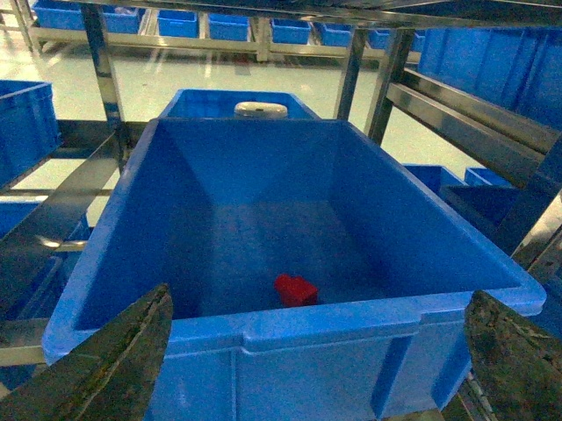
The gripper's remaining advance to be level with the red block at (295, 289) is 277 millimetres.
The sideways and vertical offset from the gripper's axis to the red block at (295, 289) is 3 millimetres left and 246 millimetres down.
